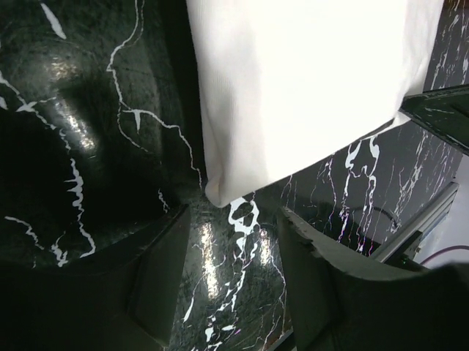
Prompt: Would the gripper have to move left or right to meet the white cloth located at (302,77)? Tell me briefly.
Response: Easy: right.

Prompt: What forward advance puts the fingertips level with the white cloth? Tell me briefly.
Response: Estimated 4.6 cm.

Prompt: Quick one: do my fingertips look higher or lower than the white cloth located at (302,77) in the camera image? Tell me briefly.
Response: The fingertips are lower in the camera image.

